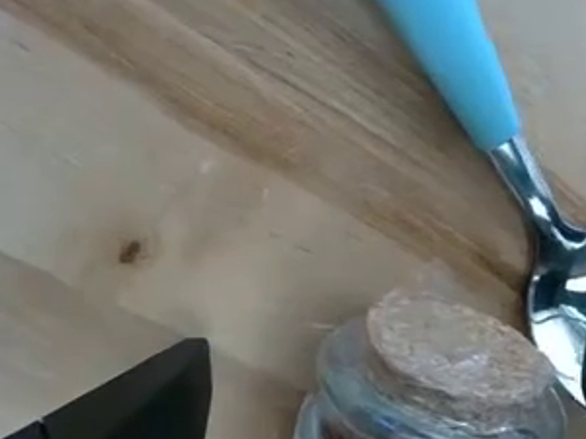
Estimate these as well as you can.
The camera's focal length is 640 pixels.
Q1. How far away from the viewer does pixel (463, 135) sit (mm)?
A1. 110 millimeters

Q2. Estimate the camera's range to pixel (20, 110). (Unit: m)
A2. 0.097 meters

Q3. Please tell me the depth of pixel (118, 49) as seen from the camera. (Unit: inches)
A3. 3.8 inches

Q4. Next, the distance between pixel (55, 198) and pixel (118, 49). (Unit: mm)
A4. 25 millimeters

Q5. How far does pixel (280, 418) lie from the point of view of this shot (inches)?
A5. 5.0 inches

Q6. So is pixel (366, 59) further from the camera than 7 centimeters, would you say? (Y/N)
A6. Y

